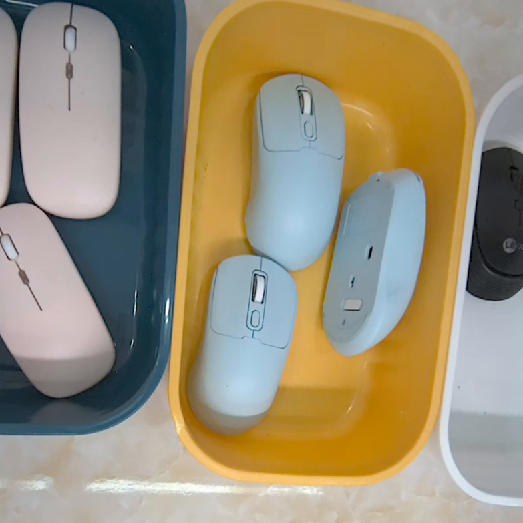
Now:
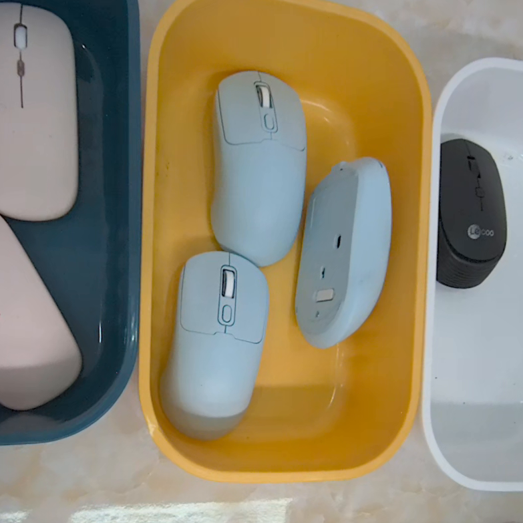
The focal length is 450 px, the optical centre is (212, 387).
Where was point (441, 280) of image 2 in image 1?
[471, 291]
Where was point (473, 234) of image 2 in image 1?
[508, 247]
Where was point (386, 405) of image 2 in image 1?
[405, 415]
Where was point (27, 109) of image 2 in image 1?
[74, 111]
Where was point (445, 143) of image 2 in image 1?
[487, 153]
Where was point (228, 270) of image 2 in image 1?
[259, 274]
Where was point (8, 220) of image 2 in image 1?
[52, 217]
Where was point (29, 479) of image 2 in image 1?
[63, 461]
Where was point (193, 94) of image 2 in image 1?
[234, 95]
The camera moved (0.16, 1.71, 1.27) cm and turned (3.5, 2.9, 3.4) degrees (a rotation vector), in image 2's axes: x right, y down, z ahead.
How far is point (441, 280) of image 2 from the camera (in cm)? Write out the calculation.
In image 1: (471, 291)
Lens distortion: small, but non-square pixels can throw off triangulation
Depth ≈ 32.1 cm
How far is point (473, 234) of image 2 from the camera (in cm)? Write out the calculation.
In image 1: (508, 247)
Lens distortion: small, but non-square pixels can throw off triangulation
Depth ≈ 30.5 cm
